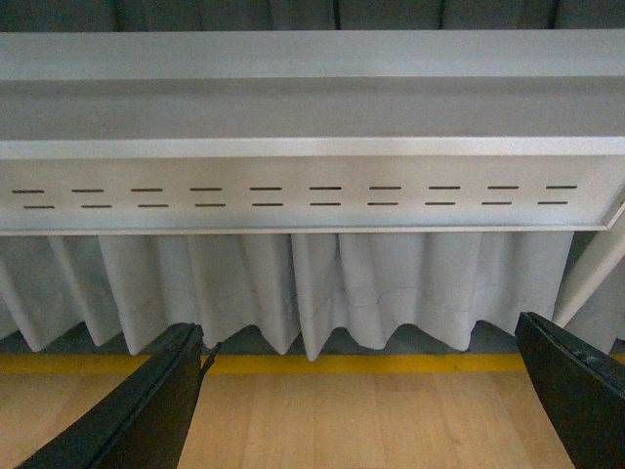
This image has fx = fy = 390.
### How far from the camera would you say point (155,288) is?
The depth is 0.761 meters.

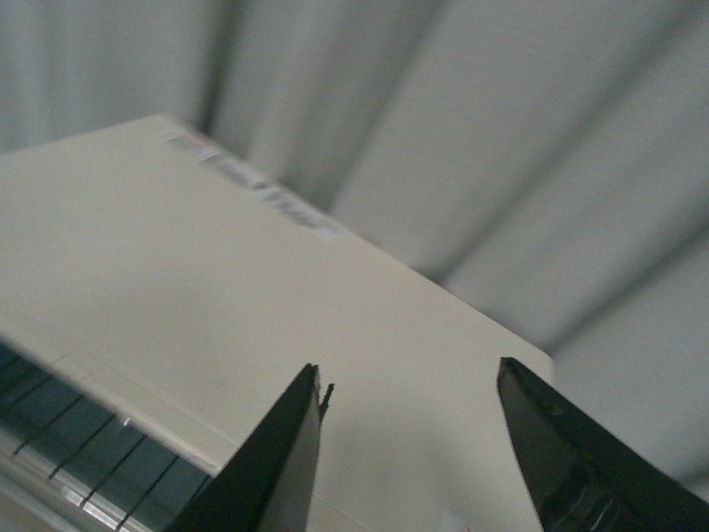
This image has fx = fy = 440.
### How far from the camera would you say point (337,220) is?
The depth is 0.333 meters.

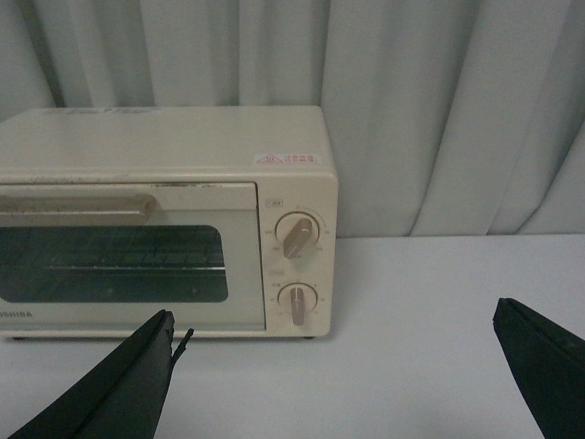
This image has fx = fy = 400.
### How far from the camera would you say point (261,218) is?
The depth is 0.321 meters.

